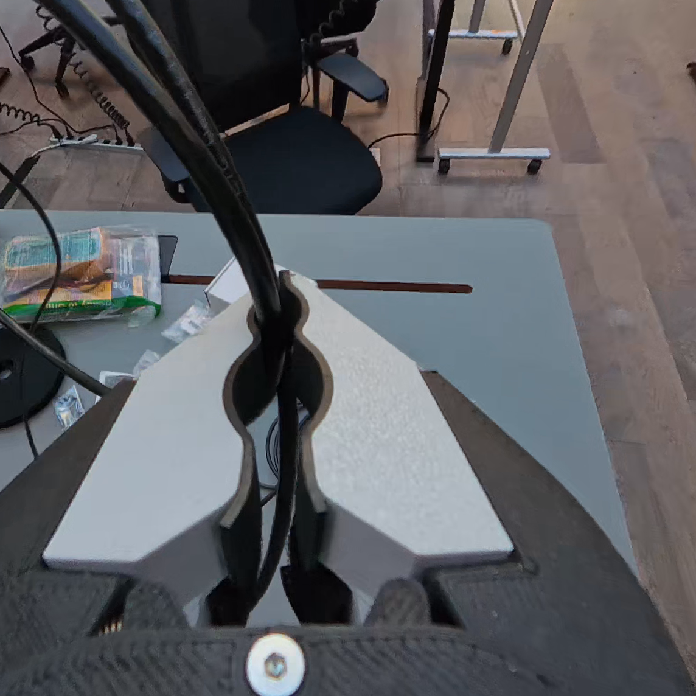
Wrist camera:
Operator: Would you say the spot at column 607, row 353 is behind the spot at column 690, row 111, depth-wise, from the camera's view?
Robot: No
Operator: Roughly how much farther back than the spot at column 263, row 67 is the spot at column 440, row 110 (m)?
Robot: About 0.98 metres further away.
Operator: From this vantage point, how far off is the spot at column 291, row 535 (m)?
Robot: Looks like 0.62 metres.
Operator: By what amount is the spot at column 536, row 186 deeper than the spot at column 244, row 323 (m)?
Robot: Around 1.95 metres deeper.
